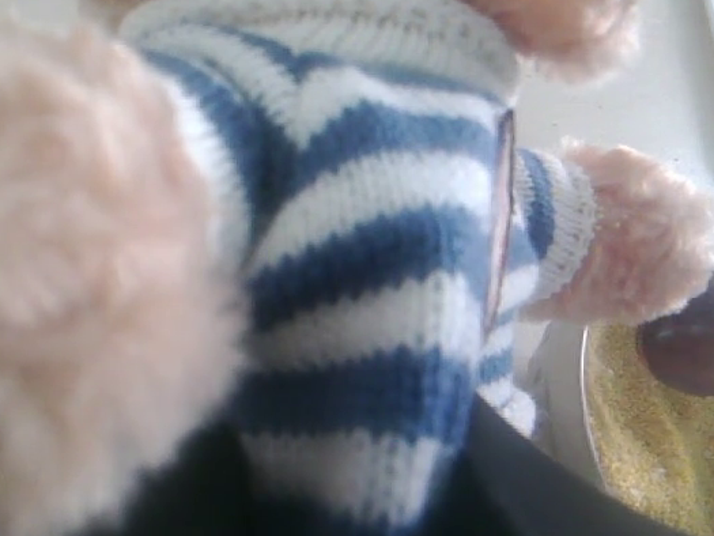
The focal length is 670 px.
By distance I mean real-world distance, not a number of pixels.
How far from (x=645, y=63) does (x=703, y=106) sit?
0.049 metres

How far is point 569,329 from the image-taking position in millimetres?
236

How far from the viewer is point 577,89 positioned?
0.385 meters

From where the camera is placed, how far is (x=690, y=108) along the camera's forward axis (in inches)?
16.89

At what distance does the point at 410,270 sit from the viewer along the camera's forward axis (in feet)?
0.222

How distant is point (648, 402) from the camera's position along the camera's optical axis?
0.260m

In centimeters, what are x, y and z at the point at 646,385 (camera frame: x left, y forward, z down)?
(-11.2, 26.4, 4.5)

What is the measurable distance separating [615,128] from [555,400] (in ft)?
0.721

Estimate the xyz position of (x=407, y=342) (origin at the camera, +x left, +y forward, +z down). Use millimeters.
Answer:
(-5, 68, 7)

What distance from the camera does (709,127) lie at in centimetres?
43.0

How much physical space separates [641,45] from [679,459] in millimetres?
285

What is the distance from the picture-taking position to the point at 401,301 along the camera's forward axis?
2.67 inches

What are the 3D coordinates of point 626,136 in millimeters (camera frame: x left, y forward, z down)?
(-154, 389, -75)

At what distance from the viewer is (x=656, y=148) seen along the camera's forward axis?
0.397 metres

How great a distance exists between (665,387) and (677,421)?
1.3 centimetres

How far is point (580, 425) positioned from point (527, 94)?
0.209 metres

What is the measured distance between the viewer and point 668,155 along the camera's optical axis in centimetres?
40.0
